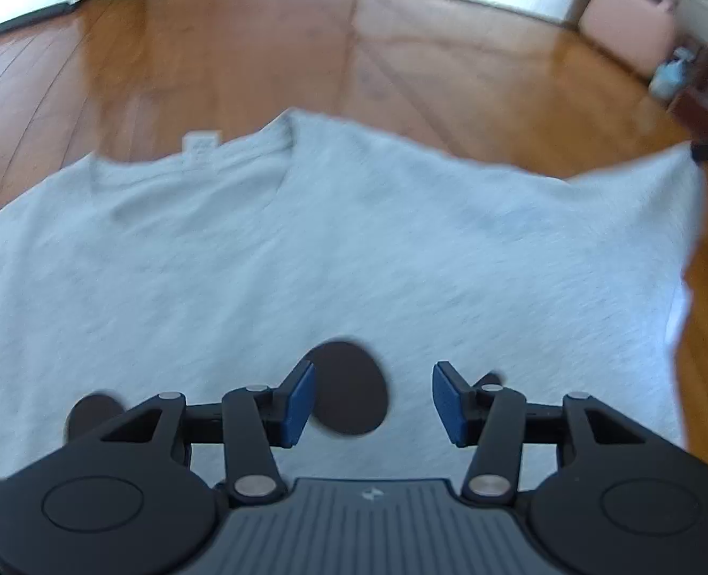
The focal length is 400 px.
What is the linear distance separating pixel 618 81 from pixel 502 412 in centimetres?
78.5

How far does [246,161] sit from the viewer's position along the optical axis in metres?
0.243

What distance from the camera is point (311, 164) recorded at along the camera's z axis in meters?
0.246

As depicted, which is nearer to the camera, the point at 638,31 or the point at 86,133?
the point at 86,133

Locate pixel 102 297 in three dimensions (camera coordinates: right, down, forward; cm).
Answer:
(-12.7, 0.4, 17.4)

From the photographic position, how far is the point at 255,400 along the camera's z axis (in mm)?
100

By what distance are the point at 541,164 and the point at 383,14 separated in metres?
0.368

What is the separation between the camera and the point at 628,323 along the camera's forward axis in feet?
0.669

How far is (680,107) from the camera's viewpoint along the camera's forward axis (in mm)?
580

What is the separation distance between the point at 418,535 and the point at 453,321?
5.63 inches

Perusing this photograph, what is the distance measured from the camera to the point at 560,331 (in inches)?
7.57

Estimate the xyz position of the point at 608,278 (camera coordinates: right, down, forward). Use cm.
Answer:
(16.6, -0.7, 22.6)

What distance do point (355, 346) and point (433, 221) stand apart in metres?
0.095

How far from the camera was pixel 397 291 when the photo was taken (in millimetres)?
193

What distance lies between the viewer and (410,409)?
0.159 m

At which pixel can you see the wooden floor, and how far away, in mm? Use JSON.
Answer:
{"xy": [259, 65], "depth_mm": 334}

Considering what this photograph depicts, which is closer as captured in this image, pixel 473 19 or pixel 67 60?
pixel 67 60

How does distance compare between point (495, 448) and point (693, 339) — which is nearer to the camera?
point (495, 448)
